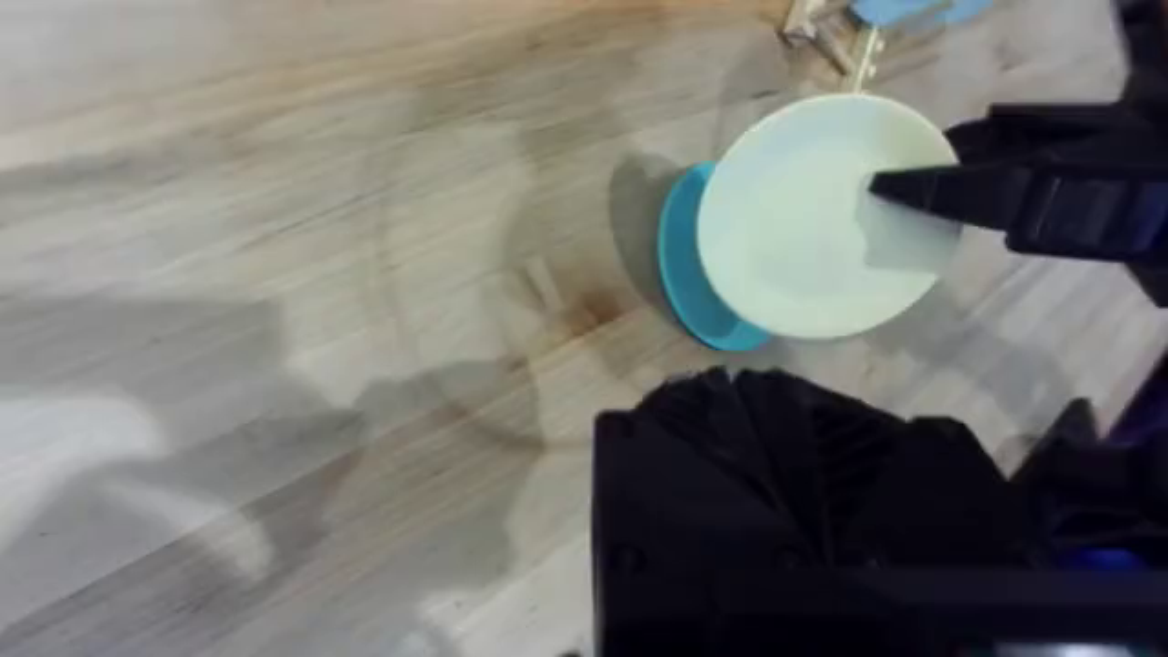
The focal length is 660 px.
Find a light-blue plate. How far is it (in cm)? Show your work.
Position in the image: (707, 318)
Endpoints: (675, 185), (729, 350)
Size in the image = sqrt((729 - 675)^2 + (350 - 185)^2) = 174 px
Physical size: about 10.1 cm
Distance from the camera = focal length * physical size / size in the image = 660 * 10.1 / 174 = 38.3 cm
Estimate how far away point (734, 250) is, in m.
0.311
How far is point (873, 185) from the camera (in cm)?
28.8
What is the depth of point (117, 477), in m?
0.232
